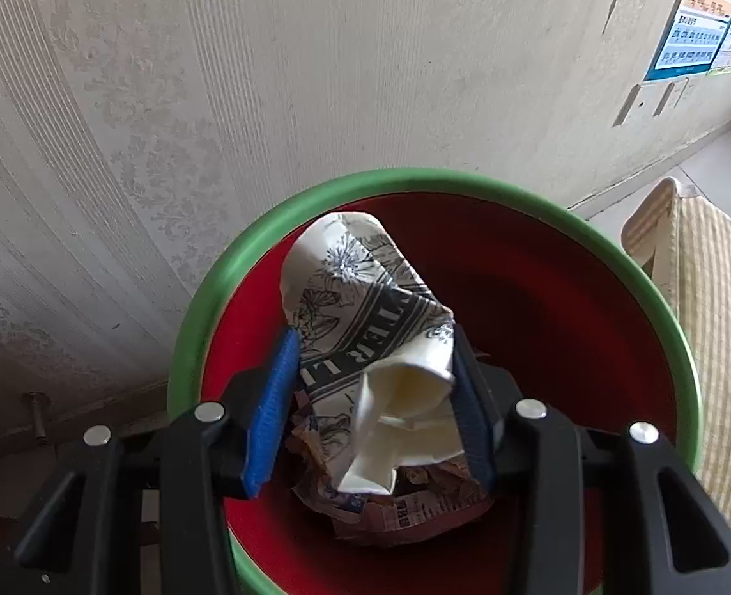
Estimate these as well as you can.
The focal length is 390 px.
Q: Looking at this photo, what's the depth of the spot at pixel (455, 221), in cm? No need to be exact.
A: 22 centimetres
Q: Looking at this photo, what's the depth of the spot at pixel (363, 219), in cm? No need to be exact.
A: 14 centimetres
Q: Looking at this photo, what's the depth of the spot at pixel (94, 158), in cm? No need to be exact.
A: 21 centimetres
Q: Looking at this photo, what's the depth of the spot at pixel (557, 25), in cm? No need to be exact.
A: 29 centimetres
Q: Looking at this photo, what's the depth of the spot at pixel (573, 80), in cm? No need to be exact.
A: 37 centimetres
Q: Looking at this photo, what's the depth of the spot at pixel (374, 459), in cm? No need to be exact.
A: 11 centimetres
